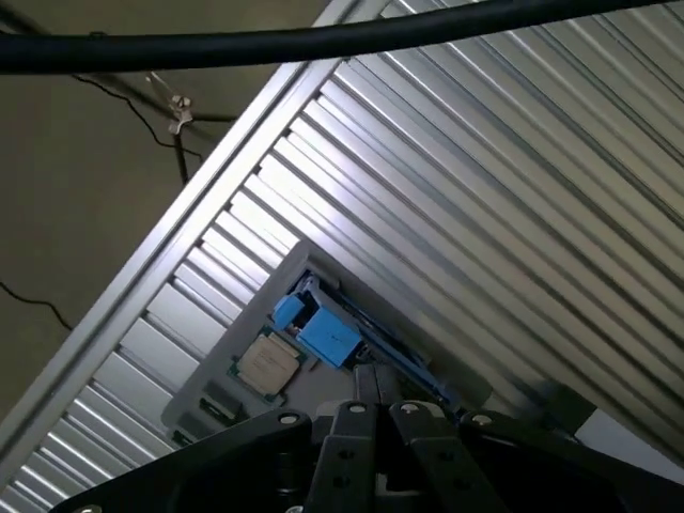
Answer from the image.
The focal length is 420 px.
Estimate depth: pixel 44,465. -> Pixel 44,465 sits about 14.8 inches away.
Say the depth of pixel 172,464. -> Around 3.3 inches.
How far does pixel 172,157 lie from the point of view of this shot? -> About 46.6 inches from the camera.
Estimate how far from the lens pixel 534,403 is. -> The camera is 14.8 inches from pixel 534,403.
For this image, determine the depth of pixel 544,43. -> Its depth is about 13.8 inches.
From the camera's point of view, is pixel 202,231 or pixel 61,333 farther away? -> Probably pixel 61,333.
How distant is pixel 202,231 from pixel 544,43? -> Roughly 13.0 inches in a straight line.
